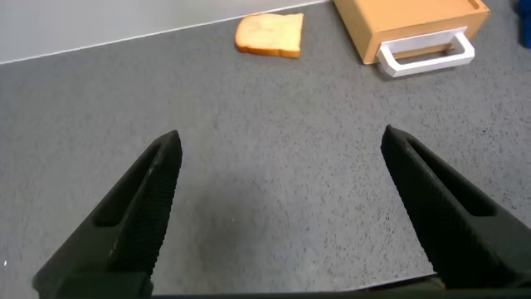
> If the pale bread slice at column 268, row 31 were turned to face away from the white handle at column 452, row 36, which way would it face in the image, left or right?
left
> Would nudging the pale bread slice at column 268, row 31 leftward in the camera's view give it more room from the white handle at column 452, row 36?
yes
